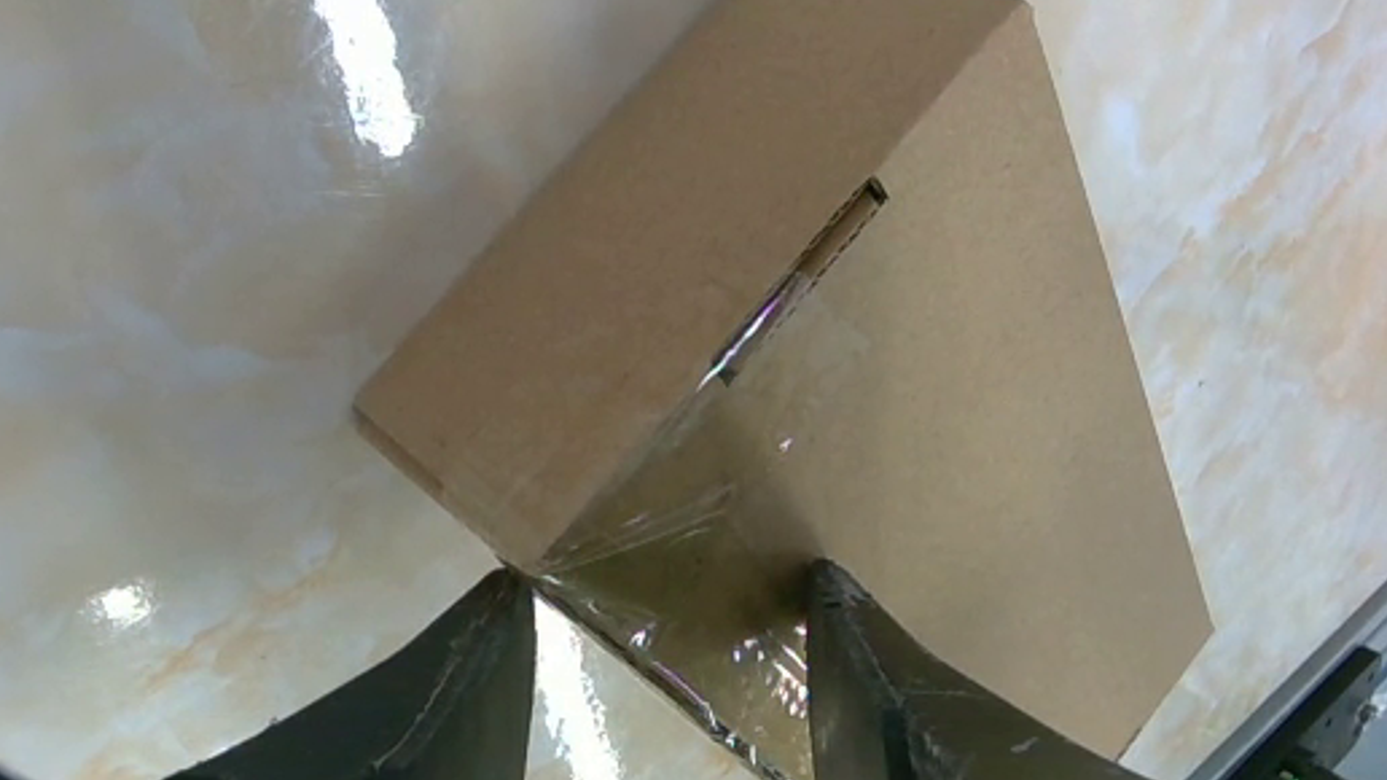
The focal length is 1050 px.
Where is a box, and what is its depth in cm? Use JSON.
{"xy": [796, 321], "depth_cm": 12.4}
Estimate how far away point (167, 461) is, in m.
0.138
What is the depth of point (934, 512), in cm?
15.7
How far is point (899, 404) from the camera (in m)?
0.141
